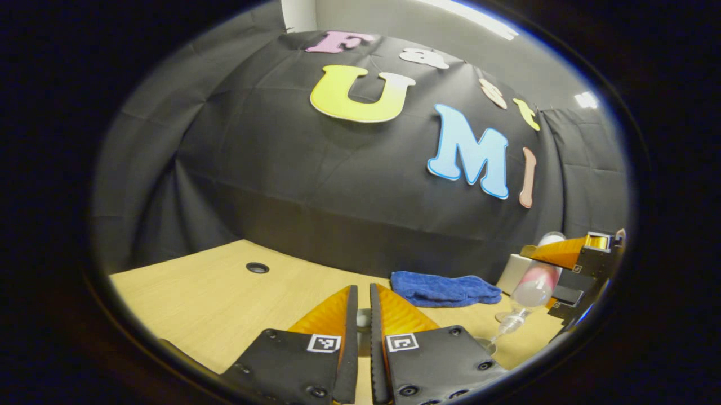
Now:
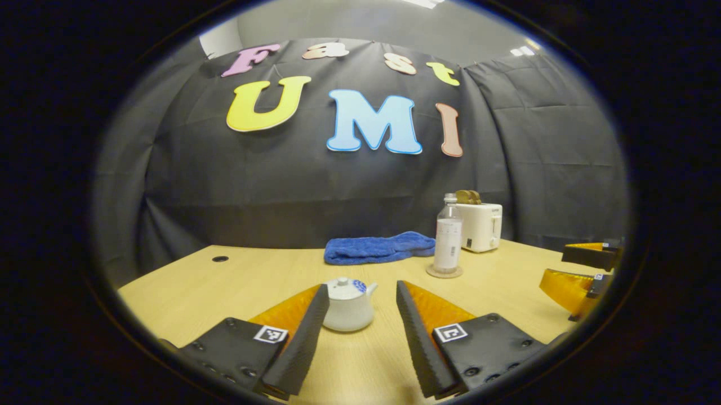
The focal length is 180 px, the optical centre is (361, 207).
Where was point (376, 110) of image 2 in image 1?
[477, 140]
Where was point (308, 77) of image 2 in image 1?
[413, 80]
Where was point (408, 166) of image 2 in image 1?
[492, 209]
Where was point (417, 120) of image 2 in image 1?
[508, 161]
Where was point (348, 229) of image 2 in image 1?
[419, 263]
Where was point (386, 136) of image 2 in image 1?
[482, 173]
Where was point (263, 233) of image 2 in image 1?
[318, 245]
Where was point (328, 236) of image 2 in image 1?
[394, 266]
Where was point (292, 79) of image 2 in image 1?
[394, 76]
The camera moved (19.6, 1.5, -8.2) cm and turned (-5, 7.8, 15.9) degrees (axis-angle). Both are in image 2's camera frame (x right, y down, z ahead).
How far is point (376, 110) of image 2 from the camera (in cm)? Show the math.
Match in image 1: (477, 140)
Lens distortion: too large to triangulate
Depth: about 62.7 cm
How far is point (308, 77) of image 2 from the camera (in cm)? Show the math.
Match in image 1: (413, 80)
Lens distortion: too large to triangulate
Depth: about 56.6 cm
